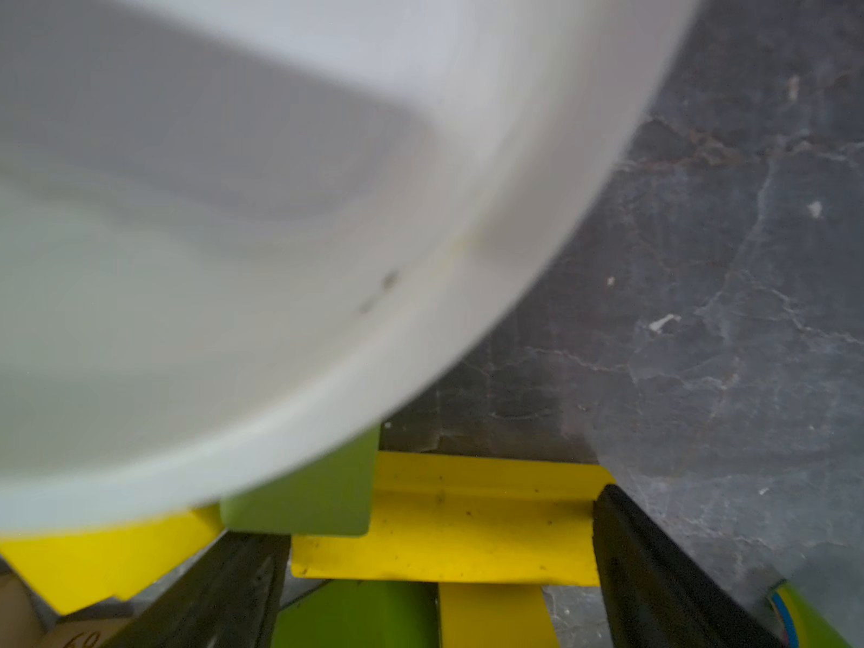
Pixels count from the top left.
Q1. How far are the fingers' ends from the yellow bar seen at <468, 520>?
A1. 0.008 meters.

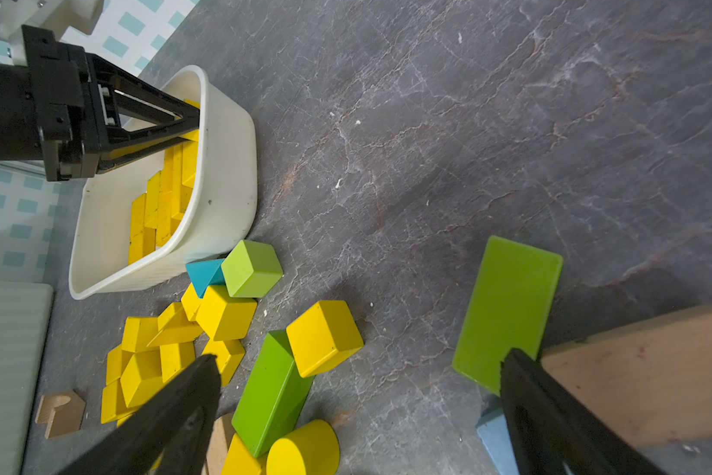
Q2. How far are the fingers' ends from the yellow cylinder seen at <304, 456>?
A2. 0.100 meters.

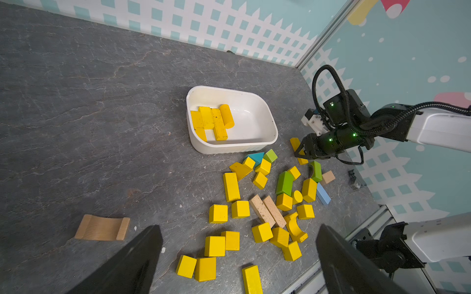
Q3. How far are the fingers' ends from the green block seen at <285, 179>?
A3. 0.376 meters.

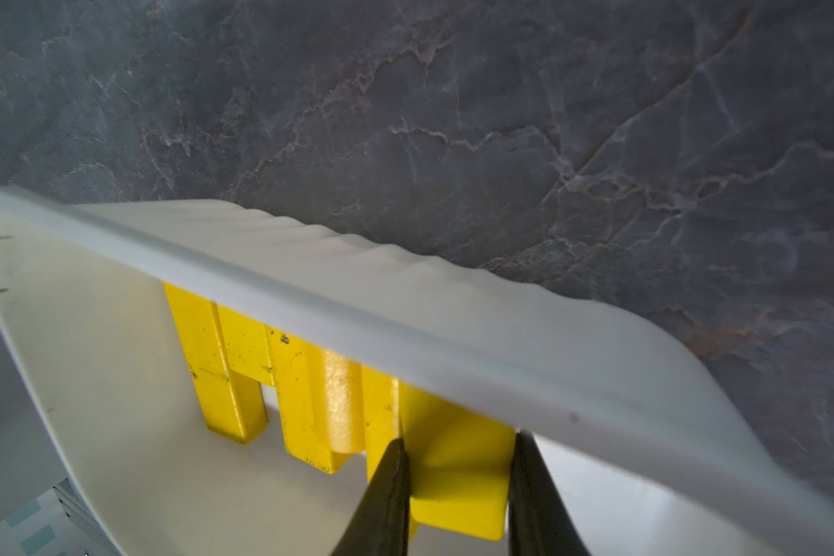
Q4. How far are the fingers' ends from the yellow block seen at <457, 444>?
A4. 0.015 meters.

